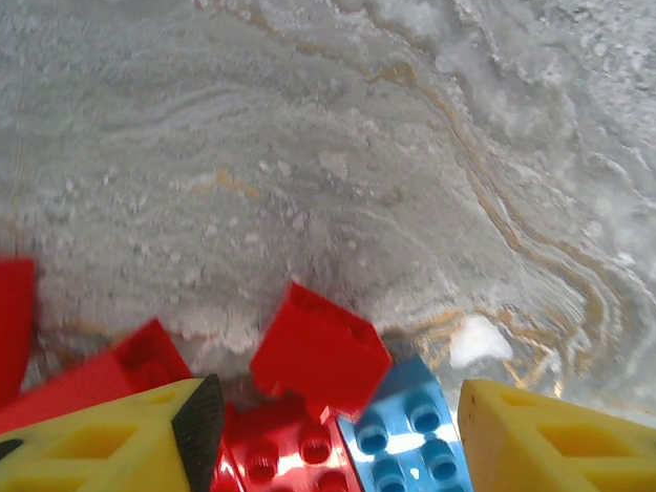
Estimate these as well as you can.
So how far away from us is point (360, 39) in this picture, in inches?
4.9

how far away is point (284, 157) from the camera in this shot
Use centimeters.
12.8

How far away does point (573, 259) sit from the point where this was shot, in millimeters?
136

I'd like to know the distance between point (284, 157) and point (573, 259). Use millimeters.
101

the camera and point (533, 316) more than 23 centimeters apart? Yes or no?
No

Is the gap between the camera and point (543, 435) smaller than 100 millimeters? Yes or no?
Yes

